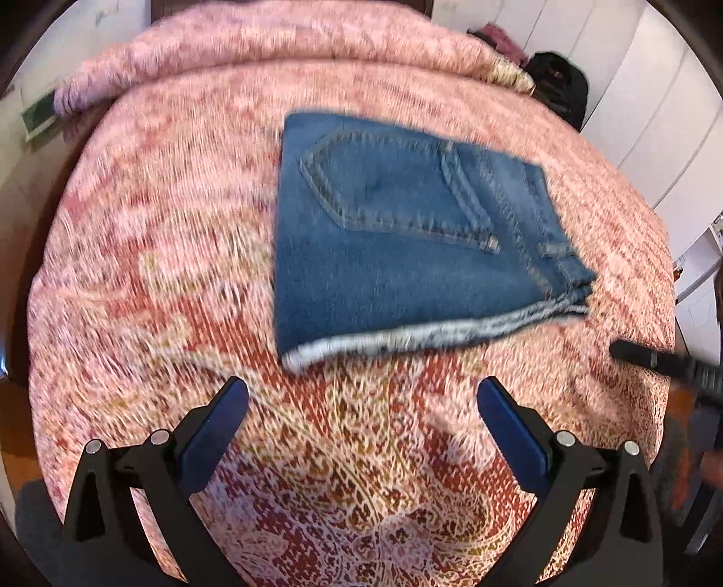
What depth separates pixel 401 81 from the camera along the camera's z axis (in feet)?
1.451

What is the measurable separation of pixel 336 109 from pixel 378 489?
14.74 inches

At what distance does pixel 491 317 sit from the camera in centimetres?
14.3

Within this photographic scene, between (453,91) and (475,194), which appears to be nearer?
(475,194)

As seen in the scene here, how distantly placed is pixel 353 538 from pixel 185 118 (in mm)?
422

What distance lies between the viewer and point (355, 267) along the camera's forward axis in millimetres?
135

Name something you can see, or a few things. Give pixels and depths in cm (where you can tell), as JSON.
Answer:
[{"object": "blue jeans", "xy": [407, 244], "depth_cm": 14.9}, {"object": "rolled pink quilt", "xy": [271, 50]}]

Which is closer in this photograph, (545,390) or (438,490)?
(438,490)

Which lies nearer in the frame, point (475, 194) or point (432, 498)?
point (432, 498)

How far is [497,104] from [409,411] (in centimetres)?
85.2

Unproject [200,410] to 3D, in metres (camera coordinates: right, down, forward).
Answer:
(-0.058, 0.038, 0.082)

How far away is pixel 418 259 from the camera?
0.477 feet

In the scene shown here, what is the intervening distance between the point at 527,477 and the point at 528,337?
0.381 ft

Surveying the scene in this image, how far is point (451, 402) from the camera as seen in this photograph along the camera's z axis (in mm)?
129

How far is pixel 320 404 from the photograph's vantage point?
0.117 metres

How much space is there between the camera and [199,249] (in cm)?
14.4

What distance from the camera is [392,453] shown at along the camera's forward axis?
0.112 meters

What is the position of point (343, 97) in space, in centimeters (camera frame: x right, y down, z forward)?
(-2.6, -29.4, 31.5)
